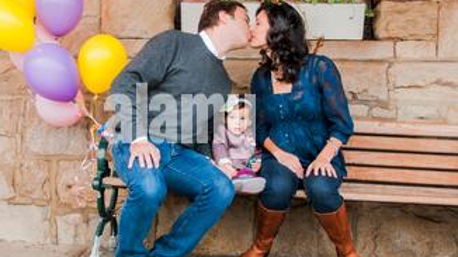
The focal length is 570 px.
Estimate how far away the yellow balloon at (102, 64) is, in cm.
285.5
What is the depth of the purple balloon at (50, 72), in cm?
279.5
